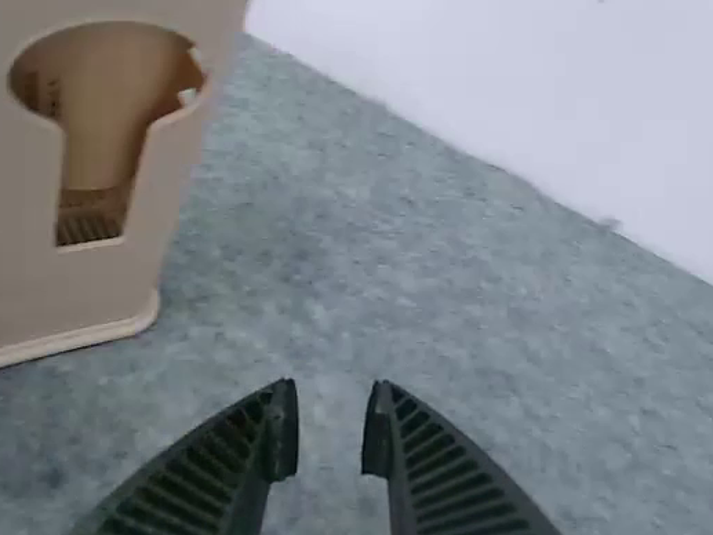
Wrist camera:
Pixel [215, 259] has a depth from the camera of 0.28 m.
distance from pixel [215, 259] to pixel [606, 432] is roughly 0.21 m
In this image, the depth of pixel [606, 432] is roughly 0.31 m.
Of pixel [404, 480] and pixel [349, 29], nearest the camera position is pixel [404, 480].
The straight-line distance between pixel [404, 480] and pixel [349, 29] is 0.38 m.
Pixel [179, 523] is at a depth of 0.09 m.
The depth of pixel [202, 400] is 0.23 m.
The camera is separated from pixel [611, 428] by 0.31 m.
